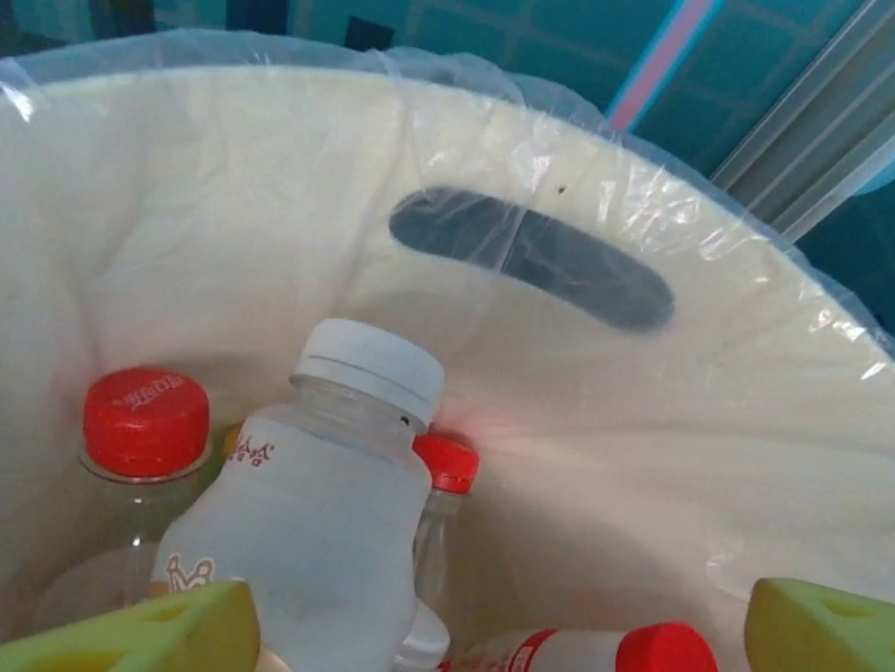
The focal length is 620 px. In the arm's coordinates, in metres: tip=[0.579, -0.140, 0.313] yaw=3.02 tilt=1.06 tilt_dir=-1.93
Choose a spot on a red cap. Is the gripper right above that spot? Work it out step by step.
Red cap: at (146, 423)
Going straight down, the gripper lands at: (395, 664)
Offset right in the image ~ -0.067 m
Offset up in the image ~ 0.054 m
Image right, in the arm's axes = (cos(yaw), sin(yaw)) = (cos(3.02), sin(3.02)) = (-0.993, 0.121)
Image up, in the arm's axes = (-sin(yaw), cos(yaw)) = (-0.121, -0.993)
Move = offset right * image right + offset up * image up = -0.067 * (-0.993, 0.121) + 0.054 * (-0.121, -0.993) = (0.060, -0.062) m
Goal = tip + move = (0.579, -0.140) + (0.060, -0.062) = (0.639, -0.202) m
Distance to move = sqrt(0.060**2 + (-0.062)**2) = 0.086 m
Lined up (within 0.02 m)? 0.086 >= 0.02, so no
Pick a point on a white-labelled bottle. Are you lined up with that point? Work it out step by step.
White-labelled bottle: at (310, 511)
Going straight down, the gripper lands at: (395, 664)
Offset right in the image ~ -0.025 m
Offset up in the image ~ 0.030 m
Image right, in the arm's axes = (cos(yaw), sin(yaw)) = (cos(3.02), sin(3.02)) = (-0.993, 0.121)
Image up, in the arm's axes = (-sin(yaw), cos(yaw)) = (-0.121, -0.993)
Move = offset right * image right + offset up * image up = -0.025 * (-0.993, 0.121) + 0.030 * (-0.121, -0.993) = (0.021, -0.033) m
Goal = tip + move = (0.579, -0.140) + (0.021, -0.033) = (0.600, -0.173) m
Distance to move = sqrt(0.021**2 + (-0.033)**2) = 0.039 m
Lined up (within 0.02 m)? 0.039 >= 0.02, so no
